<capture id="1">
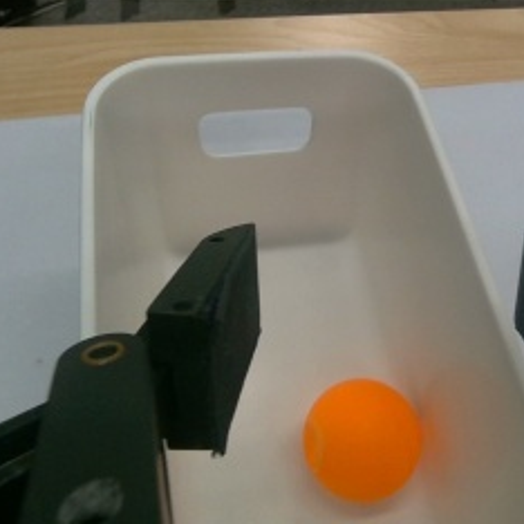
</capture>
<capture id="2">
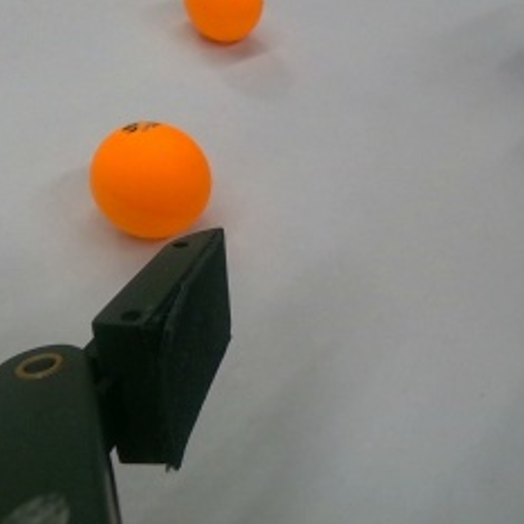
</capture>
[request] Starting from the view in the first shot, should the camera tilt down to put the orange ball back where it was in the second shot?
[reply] Yes.
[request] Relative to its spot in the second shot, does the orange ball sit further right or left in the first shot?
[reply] Right.
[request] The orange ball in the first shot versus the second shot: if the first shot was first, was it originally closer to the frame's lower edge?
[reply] Yes.
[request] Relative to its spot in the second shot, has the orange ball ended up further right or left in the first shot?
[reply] Right.
